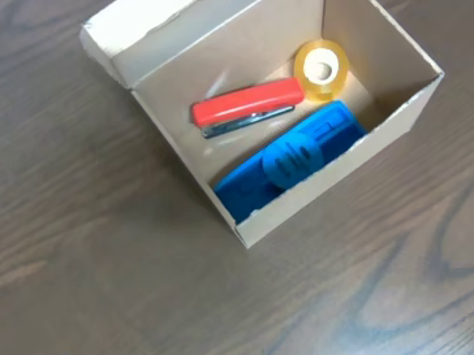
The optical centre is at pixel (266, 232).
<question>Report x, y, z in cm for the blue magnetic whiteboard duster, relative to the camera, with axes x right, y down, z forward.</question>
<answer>5.0, -8.6, 37.7</answer>
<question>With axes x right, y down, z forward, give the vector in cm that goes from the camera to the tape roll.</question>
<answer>5.1, -16.0, 40.1</answer>
